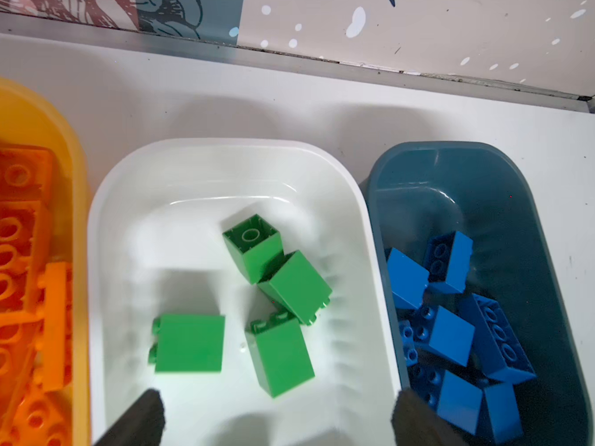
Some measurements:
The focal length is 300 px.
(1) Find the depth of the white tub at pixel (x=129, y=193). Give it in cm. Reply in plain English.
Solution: Looking through the camera, the white tub at pixel (x=129, y=193) is about 16.5 cm away.
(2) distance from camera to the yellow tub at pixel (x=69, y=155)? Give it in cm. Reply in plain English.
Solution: The yellow tub at pixel (x=69, y=155) has a depth from the camera of 14.6 cm.
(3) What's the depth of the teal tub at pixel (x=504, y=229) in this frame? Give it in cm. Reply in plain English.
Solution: The range from the camera to the teal tub at pixel (x=504, y=229) is 28.3 cm.
